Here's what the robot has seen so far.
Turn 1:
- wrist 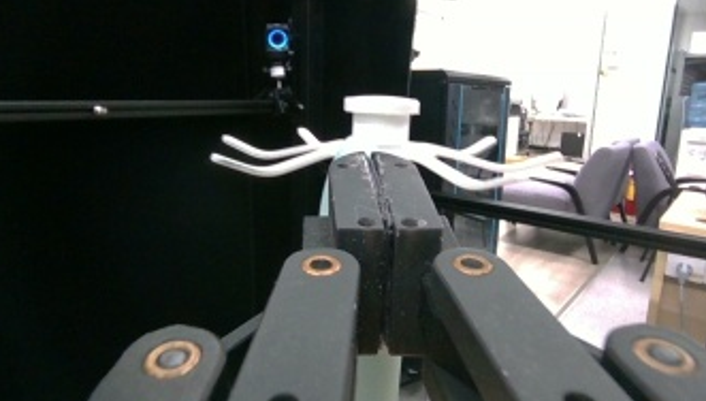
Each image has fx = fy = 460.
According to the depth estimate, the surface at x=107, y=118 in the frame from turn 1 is 99.6 cm from the camera.
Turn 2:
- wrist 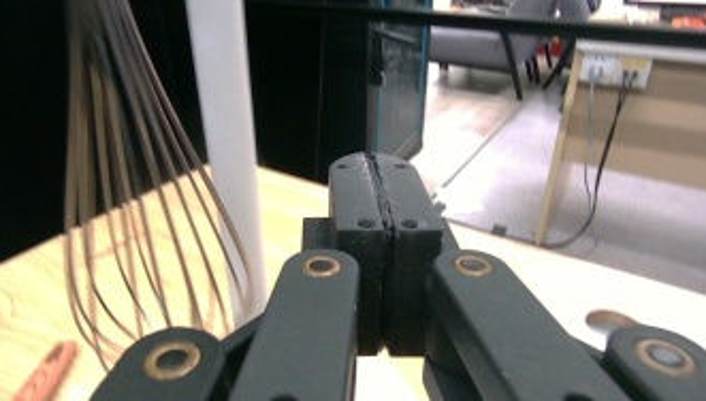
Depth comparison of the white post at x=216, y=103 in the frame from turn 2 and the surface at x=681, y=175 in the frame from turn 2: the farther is the surface at x=681, y=175 in the frame from turn 2.
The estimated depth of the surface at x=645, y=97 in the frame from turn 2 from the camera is 126.4 cm.
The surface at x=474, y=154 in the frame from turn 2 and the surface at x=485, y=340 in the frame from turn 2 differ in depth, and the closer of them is the surface at x=485, y=340 in the frame from turn 2.
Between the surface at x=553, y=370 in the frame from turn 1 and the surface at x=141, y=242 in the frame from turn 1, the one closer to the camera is the surface at x=553, y=370 in the frame from turn 1.
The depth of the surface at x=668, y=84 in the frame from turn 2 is 122.7 cm.
